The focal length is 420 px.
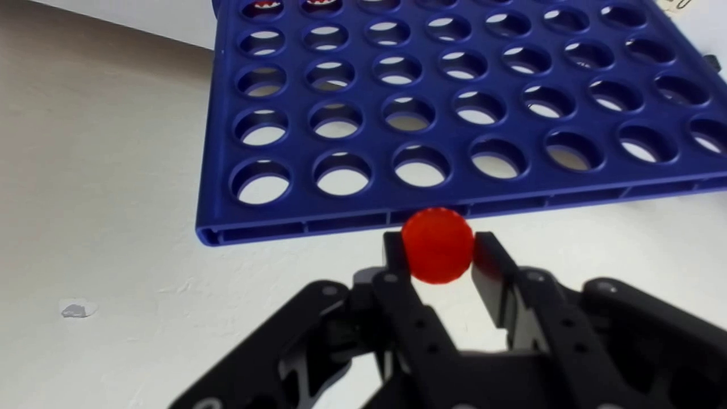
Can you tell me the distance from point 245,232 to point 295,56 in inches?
3.94

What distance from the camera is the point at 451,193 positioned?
170 millimetres

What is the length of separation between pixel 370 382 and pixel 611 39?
11.62 inches

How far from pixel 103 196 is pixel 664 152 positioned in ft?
1.172

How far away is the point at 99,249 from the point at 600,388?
0.320 m

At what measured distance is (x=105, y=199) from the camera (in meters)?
0.314

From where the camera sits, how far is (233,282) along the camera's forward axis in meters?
0.322

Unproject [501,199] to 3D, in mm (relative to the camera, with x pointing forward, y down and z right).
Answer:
(174, -3, 56)

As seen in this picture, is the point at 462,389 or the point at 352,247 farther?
the point at 352,247

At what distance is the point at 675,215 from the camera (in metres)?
0.722

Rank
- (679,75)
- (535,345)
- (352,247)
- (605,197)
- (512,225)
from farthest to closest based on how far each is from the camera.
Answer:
(512,225) > (352,247) > (679,75) > (605,197) > (535,345)

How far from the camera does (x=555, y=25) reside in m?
0.239

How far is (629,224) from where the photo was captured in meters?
0.657

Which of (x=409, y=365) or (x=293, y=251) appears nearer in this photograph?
(x=409, y=365)

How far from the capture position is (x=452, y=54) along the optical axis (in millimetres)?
222

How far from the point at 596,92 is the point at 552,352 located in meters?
0.176

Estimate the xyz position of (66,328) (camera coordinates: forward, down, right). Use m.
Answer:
(0.266, 0.077, -0.191)

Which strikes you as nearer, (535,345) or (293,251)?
(535,345)

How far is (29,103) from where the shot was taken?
0.328 metres

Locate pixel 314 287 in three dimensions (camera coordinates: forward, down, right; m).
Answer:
(0.120, 0.023, -0.015)

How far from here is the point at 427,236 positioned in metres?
0.160

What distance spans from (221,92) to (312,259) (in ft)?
0.644

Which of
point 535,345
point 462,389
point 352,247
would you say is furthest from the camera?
point 352,247
